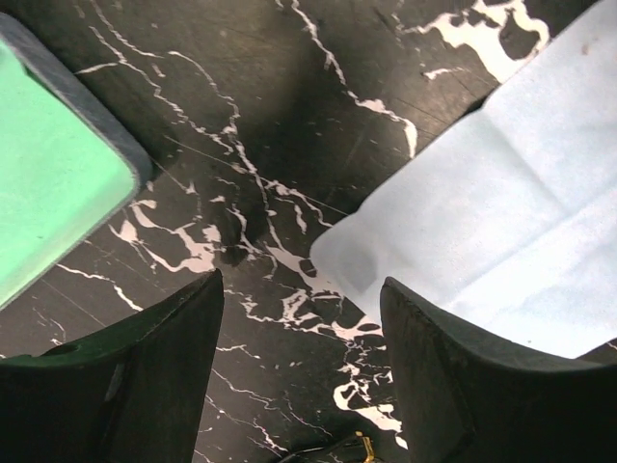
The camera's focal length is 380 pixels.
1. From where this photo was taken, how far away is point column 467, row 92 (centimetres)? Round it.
12 centimetres
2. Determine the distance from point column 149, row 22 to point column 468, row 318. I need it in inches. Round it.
7 inches
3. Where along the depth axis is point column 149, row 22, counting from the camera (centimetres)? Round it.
11 centimetres
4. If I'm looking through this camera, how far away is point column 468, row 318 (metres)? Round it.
0.17 metres
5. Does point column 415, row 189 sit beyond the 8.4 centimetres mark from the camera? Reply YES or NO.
YES
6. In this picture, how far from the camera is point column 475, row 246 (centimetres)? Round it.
15 centimetres
